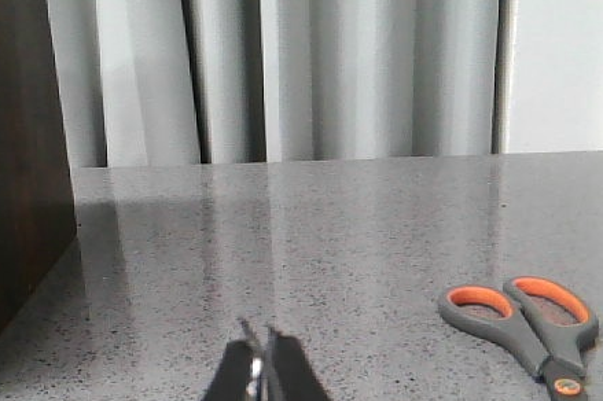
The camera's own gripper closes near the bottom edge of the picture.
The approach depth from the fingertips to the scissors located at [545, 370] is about 7 in.
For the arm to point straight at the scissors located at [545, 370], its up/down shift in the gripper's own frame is 4 in down.
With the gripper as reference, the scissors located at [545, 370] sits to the right.
